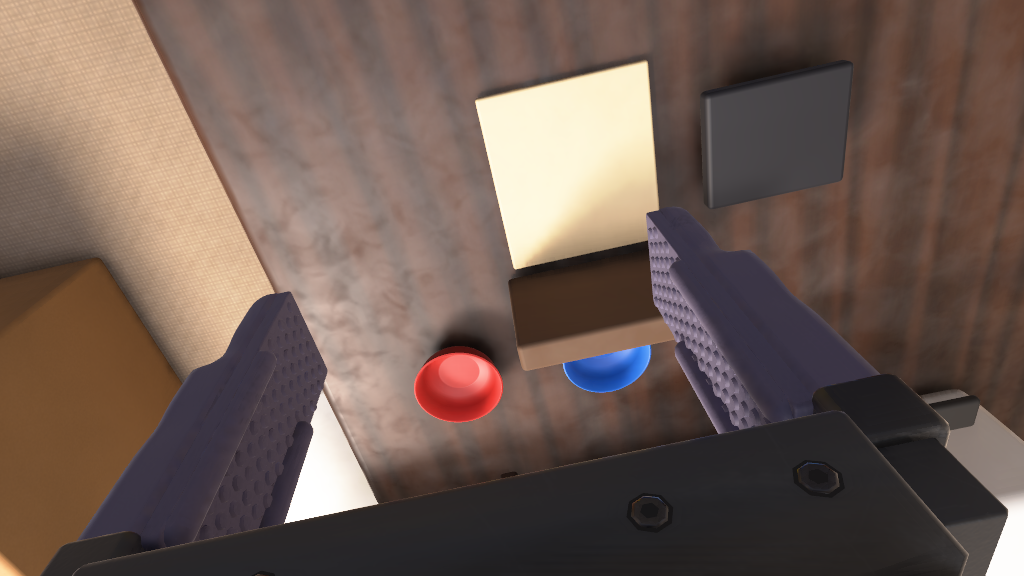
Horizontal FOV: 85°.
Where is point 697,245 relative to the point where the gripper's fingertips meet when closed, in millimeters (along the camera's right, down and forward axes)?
(50, -11, -29)

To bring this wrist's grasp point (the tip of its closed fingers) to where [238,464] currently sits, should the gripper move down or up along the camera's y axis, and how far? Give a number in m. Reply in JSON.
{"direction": "down", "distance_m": 0.032}

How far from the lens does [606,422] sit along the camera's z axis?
2.371ft

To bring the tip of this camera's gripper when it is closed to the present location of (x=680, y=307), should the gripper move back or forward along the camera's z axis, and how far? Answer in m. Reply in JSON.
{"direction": "back", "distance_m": 0.025}

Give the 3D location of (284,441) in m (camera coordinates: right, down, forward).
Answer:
(-0.052, 0.035, 0.127)

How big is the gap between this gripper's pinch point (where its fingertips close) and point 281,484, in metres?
0.066

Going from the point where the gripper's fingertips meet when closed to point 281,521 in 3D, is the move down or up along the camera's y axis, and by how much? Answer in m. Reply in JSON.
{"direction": "down", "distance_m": 0.045}

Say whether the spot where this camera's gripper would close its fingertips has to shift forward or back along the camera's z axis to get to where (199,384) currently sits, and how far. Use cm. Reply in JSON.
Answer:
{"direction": "back", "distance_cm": 3.8}

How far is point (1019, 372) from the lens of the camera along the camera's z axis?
28.90 inches

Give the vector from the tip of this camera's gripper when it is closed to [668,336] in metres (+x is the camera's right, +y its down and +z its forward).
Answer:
(0.150, 0.041, 0.347)

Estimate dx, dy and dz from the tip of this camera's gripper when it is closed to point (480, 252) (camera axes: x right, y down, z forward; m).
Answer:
(-0.024, -0.040, 0.436)

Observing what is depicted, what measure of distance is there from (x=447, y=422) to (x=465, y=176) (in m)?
0.321

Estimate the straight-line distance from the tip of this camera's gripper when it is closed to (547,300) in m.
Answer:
0.400

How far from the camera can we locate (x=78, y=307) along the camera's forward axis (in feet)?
4.152

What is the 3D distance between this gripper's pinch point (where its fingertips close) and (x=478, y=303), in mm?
468

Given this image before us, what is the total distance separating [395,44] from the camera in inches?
19.09

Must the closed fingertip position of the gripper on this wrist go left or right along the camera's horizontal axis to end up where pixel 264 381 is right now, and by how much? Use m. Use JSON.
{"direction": "left", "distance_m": 0.043}

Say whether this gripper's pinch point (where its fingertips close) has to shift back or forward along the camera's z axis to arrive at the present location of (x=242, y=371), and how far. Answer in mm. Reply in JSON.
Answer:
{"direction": "back", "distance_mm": 36}

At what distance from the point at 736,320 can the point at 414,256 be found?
509 millimetres

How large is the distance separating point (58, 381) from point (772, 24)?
56.37 inches
